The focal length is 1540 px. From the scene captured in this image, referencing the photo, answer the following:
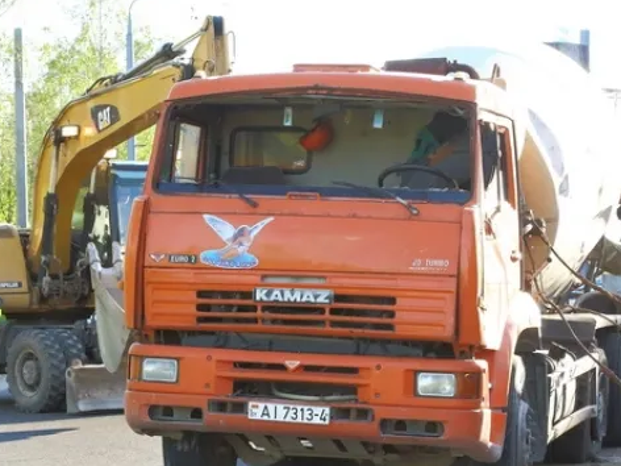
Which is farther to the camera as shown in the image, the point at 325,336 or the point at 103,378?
the point at 103,378

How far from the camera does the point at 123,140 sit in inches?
669

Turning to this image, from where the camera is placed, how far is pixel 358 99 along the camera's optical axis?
9377 millimetres

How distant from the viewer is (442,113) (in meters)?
9.40

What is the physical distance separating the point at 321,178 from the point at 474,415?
196 centimetres

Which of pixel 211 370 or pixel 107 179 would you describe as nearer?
pixel 211 370

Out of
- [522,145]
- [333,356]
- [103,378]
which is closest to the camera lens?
[333,356]

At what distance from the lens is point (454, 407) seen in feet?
28.2

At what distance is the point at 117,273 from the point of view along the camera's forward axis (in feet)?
52.6

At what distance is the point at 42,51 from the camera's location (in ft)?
144

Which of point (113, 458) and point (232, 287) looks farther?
point (113, 458)

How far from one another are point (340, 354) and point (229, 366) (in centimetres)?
64

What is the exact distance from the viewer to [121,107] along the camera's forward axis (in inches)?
660

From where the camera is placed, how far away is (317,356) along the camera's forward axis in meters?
8.75

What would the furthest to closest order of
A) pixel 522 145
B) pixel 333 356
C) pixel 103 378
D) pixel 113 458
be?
pixel 103 378 → pixel 113 458 → pixel 522 145 → pixel 333 356

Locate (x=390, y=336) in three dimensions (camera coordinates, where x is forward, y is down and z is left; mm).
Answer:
(8630, 579, -446)

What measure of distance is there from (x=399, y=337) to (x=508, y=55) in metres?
4.65

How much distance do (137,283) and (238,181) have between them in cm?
89

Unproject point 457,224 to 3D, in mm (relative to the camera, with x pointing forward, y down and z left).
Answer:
(8710, -49, -830)

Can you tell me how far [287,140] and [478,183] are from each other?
1.40 meters

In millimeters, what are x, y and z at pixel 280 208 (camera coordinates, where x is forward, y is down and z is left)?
(8932, -141, 171)

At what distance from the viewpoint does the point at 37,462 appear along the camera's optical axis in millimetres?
12801

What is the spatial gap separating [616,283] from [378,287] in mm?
7506
